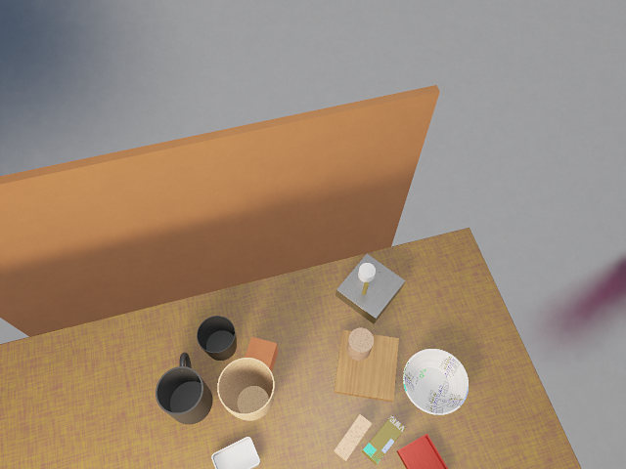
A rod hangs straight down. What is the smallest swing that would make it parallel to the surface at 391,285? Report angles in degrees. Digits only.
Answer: 89
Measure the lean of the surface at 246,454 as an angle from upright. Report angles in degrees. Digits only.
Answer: 90
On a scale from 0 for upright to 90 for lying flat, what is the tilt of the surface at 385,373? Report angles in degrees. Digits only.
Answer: 90
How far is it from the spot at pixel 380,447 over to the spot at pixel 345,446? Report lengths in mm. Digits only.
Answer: 62
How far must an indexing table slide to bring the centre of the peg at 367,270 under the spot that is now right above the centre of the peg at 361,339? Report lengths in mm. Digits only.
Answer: 149
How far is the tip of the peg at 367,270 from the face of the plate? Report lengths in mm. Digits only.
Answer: 23
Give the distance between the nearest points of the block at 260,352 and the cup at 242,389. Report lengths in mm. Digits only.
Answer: 16
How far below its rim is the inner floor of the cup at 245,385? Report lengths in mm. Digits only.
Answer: 138
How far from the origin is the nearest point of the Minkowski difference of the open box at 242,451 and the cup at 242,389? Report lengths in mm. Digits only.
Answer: 28
